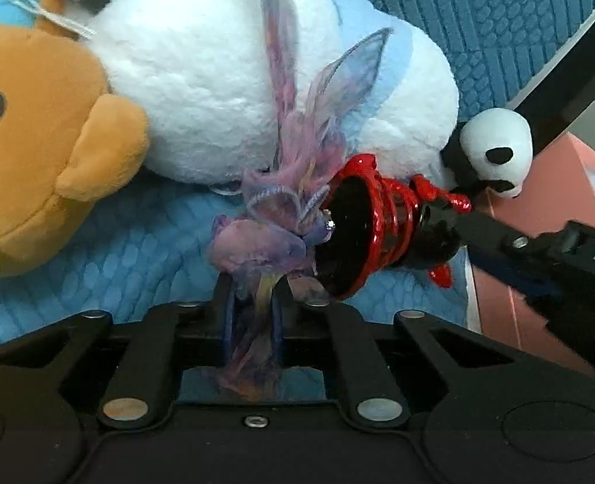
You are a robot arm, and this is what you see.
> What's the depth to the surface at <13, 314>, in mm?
about 167 mm
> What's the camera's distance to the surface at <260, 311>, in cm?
about 12.7 cm
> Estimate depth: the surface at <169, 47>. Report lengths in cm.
about 15.1 cm
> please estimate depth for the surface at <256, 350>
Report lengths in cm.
about 12.8 cm
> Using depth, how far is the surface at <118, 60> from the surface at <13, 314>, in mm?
about 124 mm
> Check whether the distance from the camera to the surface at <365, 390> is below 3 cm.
no
